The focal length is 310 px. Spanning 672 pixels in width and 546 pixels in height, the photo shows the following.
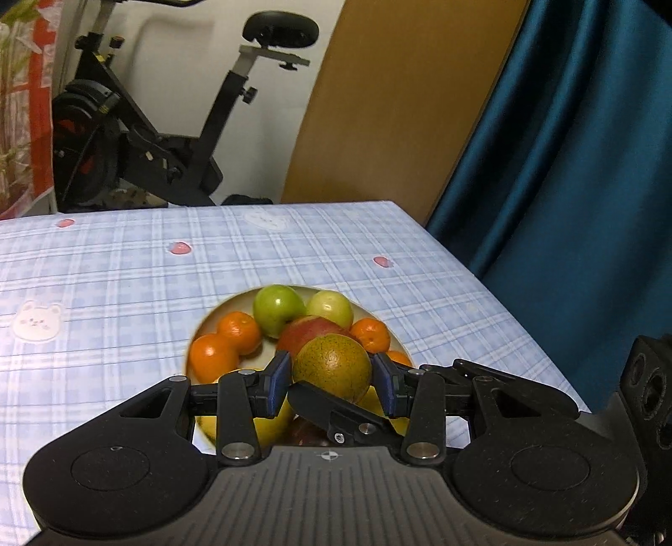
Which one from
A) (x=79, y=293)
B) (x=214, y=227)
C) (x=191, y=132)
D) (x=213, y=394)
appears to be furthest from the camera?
(x=191, y=132)

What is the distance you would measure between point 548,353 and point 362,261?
0.371m

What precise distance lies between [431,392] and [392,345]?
0.204m

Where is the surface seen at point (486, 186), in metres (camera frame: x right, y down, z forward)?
(0.320, -0.204, 0.589)

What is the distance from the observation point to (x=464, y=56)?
44.1 cm

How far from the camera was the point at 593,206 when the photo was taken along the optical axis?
1.181 ft

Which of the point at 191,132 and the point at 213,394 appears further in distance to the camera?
the point at 191,132

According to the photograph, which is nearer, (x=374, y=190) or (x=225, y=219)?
(x=225, y=219)

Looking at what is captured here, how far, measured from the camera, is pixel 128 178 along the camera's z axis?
0.913 meters

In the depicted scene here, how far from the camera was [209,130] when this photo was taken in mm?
827

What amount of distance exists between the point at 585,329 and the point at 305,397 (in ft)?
1.631

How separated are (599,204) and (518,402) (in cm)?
47.7

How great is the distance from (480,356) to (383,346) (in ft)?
0.523

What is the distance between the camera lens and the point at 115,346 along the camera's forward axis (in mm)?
214

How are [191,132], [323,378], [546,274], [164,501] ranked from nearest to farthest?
[164,501] → [323,378] → [546,274] → [191,132]

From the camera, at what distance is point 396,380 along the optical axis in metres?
0.116

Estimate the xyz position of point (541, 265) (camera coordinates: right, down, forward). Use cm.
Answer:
(35.5, -3.2, 46.0)

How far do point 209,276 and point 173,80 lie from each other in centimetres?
112.3

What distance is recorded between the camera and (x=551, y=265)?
442mm

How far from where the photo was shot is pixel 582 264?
0.391 meters

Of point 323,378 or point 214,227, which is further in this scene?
point 214,227

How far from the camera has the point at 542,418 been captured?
0.062 metres

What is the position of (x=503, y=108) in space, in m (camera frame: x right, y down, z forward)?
(0.334, -0.346, 0.490)
